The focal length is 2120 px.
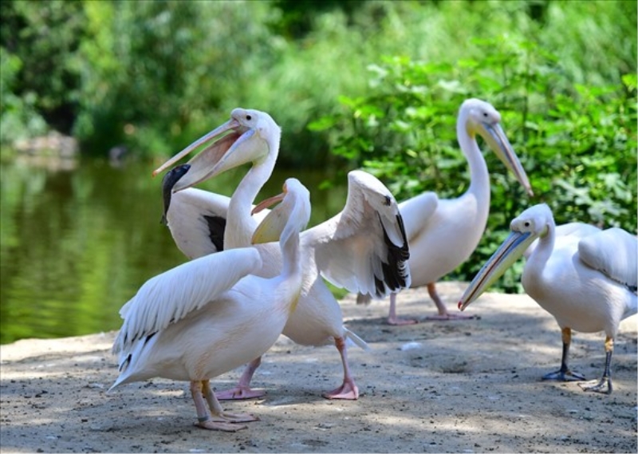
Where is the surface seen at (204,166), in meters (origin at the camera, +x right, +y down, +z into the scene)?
(-0.52, -0.28, 9.72)

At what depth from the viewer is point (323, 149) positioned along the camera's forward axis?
38.7 meters

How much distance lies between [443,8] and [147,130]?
29.5 feet

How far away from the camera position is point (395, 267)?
31.6 ft

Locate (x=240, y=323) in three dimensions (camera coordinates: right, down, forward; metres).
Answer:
(-0.29, 0.35, 7.77)

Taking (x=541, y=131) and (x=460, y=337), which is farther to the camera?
(x=541, y=131)

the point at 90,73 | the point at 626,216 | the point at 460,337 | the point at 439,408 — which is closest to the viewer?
the point at 439,408

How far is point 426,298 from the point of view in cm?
1515

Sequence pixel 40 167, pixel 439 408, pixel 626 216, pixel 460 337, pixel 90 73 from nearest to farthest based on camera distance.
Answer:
pixel 439 408 → pixel 460 337 → pixel 626 216 → pixel 40 167 → pixel 90 73

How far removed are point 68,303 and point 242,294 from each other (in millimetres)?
9420

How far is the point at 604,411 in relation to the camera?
356 inches

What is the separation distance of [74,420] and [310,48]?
1536 inches

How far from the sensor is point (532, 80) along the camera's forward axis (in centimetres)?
1722

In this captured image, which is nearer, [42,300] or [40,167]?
[42,300]

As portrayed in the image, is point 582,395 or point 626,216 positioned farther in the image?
point 626,216

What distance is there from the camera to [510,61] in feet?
56.4

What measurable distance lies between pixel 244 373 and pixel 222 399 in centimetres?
22

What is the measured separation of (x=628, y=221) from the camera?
1586 cm

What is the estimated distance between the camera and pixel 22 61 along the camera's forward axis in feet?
177

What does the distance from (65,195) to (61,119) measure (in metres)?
25.1

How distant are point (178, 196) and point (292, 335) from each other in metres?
1.20

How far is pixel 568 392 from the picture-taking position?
377 inches

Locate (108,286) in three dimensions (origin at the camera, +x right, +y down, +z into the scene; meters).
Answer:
(-1.86, 0.53, 18.77)
